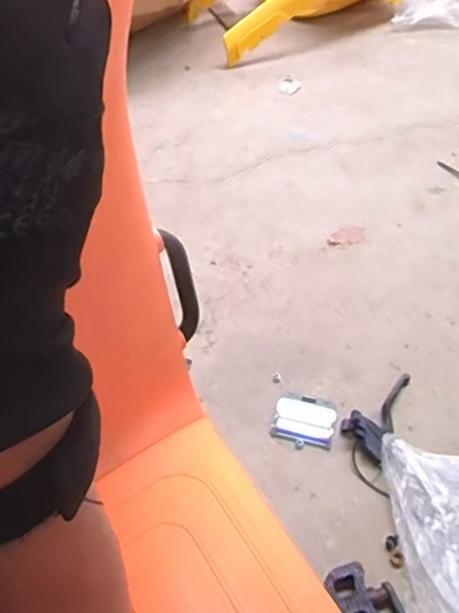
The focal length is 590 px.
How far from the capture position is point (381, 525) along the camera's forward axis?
2.555 feet

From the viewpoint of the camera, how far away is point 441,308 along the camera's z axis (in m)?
1.010

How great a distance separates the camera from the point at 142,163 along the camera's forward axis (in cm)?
129.7

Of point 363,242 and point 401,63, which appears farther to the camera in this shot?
point 401,63

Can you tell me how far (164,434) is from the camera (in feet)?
2.035

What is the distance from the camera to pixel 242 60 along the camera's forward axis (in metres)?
1.628

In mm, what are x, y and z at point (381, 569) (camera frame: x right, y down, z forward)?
(187, 324, 742)

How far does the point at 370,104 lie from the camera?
4.689ft

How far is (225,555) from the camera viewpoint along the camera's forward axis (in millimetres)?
555

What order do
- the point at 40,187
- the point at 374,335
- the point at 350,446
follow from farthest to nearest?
the point at 374,335 → the point at 350,446 → the point at 40,187

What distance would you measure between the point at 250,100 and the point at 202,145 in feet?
0.773

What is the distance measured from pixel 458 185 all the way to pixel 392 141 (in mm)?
198

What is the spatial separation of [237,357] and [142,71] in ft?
3.078

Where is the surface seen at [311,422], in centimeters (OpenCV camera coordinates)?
(12.0, 16.8, 86.9)

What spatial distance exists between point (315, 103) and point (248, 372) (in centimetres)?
81.7

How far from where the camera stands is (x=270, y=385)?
929 mm

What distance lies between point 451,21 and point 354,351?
126.1cm

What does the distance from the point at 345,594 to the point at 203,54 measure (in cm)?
151.9

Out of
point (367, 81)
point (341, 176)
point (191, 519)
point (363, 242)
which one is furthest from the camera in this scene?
point (367, 81)

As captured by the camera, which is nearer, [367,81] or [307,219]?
[307,219]

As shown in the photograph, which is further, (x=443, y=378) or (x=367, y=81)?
(x=367, y=81)

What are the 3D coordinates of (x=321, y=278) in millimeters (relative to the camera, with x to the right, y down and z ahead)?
(167, -52, 1073)

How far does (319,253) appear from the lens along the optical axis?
3.668 feet
